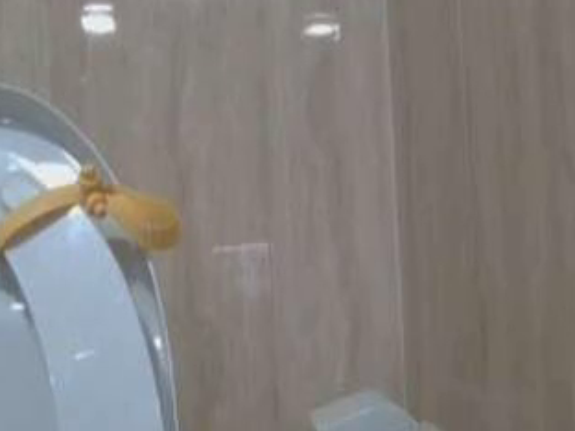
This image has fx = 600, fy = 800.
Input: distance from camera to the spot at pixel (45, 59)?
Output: about 31.7 inches
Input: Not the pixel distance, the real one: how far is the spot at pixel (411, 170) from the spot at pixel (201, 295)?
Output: about 11.4 inches
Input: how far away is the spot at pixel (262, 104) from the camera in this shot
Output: about 32.1 inches
